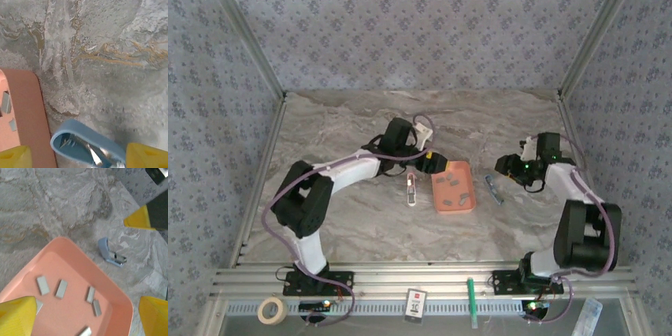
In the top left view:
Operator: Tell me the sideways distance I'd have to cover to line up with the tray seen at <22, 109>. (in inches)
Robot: 2.0 left
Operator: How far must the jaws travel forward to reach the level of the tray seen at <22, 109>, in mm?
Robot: 85
